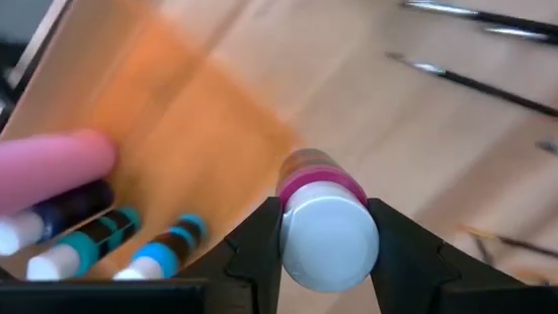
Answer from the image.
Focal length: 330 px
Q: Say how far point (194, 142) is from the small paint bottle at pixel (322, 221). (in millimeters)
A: The distance is about 240 millimeters.
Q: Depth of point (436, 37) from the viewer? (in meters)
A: I'd estimate 0.249 meters.
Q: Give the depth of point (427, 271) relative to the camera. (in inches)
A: Point (427, 271) sits about 2.4 inches away.
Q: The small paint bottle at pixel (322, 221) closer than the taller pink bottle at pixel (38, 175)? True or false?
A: true
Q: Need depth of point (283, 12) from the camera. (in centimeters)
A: 26.7 centimeters.
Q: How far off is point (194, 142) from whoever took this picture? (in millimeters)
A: Point (194, 142) sits about 305 millimeters away.
